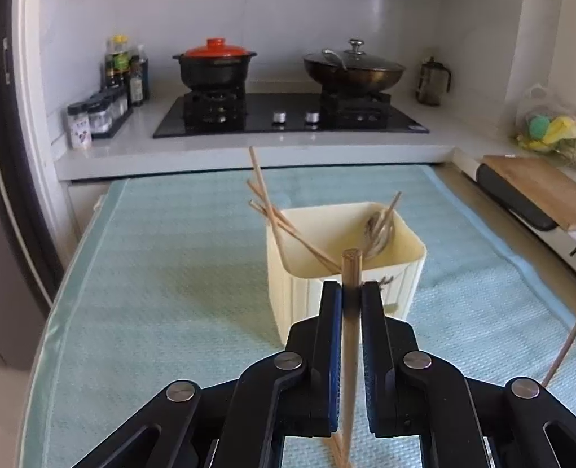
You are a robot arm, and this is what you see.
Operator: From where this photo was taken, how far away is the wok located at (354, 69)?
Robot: About 84 cm from the camera.
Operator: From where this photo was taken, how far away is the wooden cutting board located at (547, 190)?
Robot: About 58 cm from the camera.
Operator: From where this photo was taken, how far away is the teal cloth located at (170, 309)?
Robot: About 45 cm from the camera.
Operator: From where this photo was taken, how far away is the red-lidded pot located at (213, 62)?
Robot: About 84 cm from the camera.
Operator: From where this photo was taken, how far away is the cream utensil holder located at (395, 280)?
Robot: About 35 cm from the camera.
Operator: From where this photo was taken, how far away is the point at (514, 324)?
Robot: About 41 cm from the camera.
